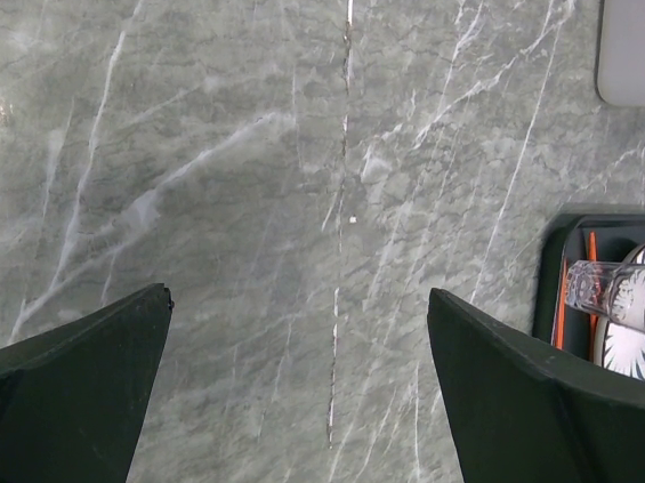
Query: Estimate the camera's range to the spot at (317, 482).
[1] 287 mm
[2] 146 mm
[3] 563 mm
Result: 1
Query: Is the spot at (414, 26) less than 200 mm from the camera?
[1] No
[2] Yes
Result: 1
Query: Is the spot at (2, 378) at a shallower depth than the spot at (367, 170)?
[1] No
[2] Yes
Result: 2
